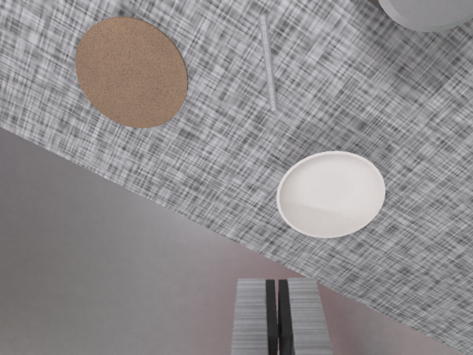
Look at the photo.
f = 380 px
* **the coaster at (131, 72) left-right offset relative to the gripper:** Left by 11.4 centimetres.
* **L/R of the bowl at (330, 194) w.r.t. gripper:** Right.
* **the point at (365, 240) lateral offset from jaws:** Right by 12.4 centimetres.
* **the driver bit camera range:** 32.3 centimetres.
